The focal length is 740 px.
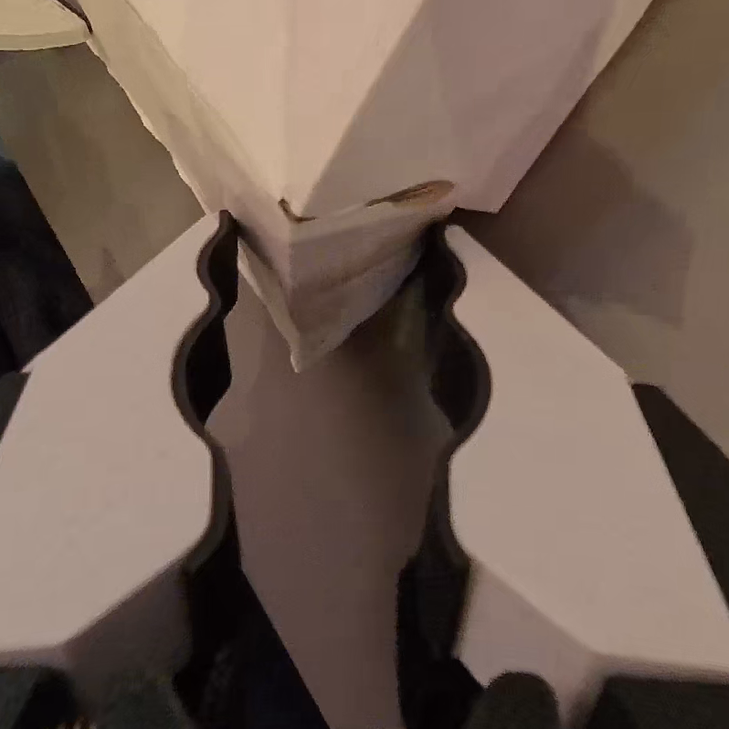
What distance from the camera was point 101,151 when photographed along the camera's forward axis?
256 mm

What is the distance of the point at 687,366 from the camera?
0.12 m

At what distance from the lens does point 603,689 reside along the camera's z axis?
0.07 meters

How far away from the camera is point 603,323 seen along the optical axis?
13.4 cm

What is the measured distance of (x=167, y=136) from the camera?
0.505 feet

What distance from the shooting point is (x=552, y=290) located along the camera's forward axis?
140 millimetres

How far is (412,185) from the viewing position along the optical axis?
0.11 metres
